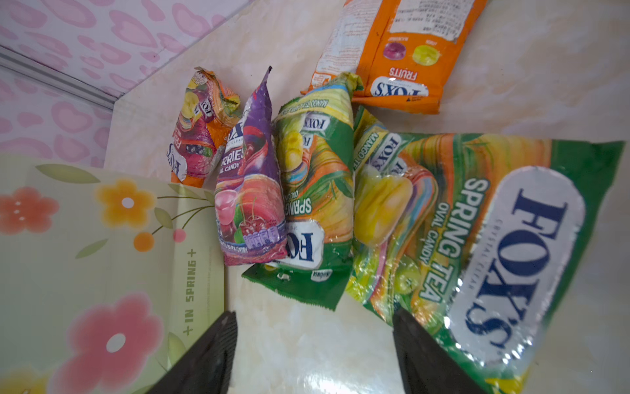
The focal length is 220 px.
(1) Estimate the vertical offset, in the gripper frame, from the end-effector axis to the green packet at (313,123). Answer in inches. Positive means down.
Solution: -2.4
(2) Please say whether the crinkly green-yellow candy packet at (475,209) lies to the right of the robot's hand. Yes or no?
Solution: yes
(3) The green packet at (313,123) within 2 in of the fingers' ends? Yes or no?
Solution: no
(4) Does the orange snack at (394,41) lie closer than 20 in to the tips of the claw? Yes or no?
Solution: yes
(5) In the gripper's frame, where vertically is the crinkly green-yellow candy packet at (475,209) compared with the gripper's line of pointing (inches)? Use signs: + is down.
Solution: -1.0
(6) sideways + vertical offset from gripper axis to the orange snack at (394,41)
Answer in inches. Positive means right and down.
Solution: (2.4, -4.4)
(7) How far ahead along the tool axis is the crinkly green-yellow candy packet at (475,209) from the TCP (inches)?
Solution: 1.8
